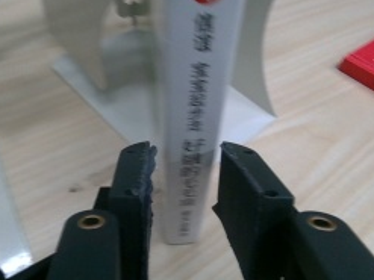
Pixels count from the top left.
Input: How far away does pixel <141, 88> sit from the point where this was shot? Give it in cm.
Output: 21.9 centimetres
Input: Which is the more distant of pixel <269, 47> and pixel <220, 276>?
Output: Pixel <269, 47>
Input: What is the direct line distance between pixel <208, 251> and pixel <269, 47>? Give it in cm.
Output: 18.0 centimetres
Input: Given pixel <41, 83> and pixel <330, 52>, return the one closer to the camera.
Output: Pixel <41, 83>
Input: What distance is pixel <208, 251> from the camera at? Give it in cm.
Output: 15.3 centimetres
